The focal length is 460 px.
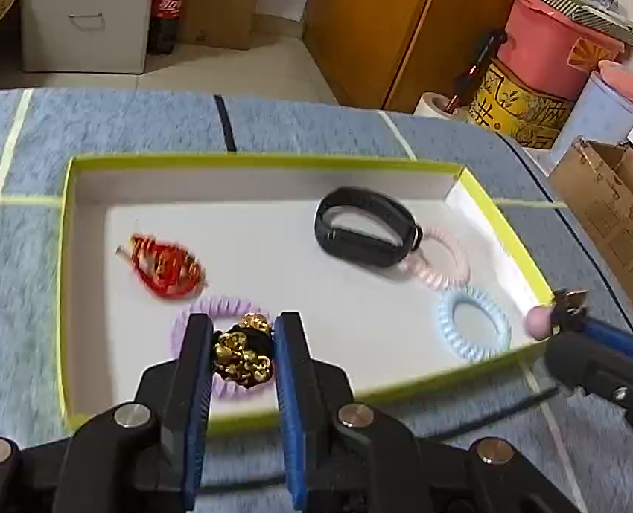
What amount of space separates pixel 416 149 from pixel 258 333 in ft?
0.996

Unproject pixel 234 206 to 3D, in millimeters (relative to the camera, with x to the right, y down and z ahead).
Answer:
(-50, -31, 277)

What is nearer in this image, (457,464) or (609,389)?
(457,464)

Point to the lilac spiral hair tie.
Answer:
(227, 306)

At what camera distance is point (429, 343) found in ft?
0.836

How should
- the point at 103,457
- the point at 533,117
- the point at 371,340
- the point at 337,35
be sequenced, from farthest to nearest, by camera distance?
the point at 337,35, the point at 533,117, the point at 371,340, the point at 103,457

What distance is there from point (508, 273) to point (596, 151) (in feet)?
1.986

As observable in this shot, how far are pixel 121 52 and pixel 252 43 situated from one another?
0.585 metres

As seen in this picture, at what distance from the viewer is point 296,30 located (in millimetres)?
1705

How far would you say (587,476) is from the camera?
0.741 feet

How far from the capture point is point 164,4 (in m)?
1.202

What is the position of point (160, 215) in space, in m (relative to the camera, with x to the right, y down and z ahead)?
(-0.090, -0.023, 0.253)

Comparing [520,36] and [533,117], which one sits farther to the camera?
[533,117]

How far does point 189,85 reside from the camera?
128.0cm

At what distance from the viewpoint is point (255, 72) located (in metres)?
1.446

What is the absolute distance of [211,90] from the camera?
1296 mm

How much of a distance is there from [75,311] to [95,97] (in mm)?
195

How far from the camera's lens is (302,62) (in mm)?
1599
